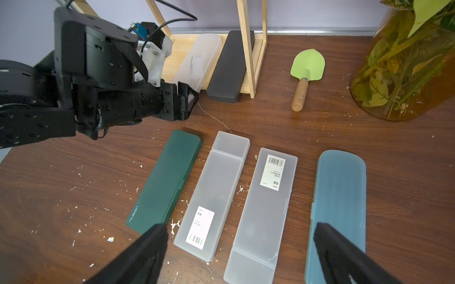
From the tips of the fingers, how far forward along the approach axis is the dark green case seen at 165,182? about 8 inches
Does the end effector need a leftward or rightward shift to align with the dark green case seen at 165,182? left
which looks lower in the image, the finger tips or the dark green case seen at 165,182 the finger tips
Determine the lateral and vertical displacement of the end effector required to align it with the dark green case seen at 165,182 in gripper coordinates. 6 inches left / 5 inches down
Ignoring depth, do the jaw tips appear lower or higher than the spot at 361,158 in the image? lower
